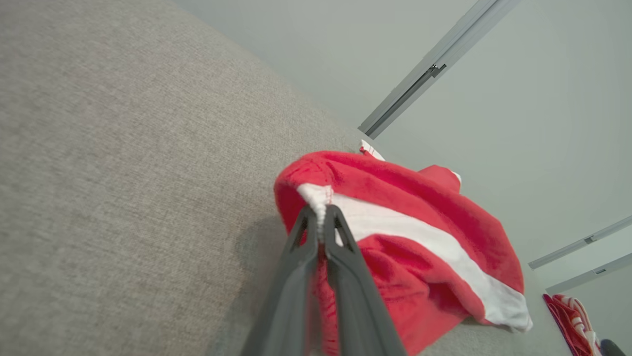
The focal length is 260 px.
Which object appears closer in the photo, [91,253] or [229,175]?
[91,253]

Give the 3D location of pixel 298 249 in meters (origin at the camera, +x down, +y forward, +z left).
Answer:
(0.021, 0.079, 0.005)

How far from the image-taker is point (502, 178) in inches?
29.20

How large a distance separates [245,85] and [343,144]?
0.370 feet

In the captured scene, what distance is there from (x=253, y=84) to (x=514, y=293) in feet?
0.957

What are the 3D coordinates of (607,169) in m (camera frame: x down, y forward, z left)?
(-0.025, 0.709, -0.858)

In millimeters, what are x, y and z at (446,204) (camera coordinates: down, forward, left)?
(17, 167, -84)

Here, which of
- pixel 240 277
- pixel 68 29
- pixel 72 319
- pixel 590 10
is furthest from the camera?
pixel 590 10

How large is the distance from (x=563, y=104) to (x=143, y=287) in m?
0.851

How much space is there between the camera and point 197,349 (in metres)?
0.096

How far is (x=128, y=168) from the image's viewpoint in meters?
0.121

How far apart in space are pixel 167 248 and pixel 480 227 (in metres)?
0.187

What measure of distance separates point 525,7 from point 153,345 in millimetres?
711

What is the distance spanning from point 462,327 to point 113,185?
9.69 inches

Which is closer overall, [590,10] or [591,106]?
[590,10]

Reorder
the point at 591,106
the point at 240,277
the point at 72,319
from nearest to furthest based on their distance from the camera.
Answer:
1. the point at 72,319
2. the point at 240,277
3. the point at 591,106

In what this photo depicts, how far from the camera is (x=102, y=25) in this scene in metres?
0.171

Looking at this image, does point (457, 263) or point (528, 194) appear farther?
point (528, 194)

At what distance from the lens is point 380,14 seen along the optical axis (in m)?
0.486

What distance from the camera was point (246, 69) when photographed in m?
0.263

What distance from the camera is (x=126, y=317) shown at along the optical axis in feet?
0.295

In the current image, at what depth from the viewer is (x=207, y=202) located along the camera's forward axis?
135mm

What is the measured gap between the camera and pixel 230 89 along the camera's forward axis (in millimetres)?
215
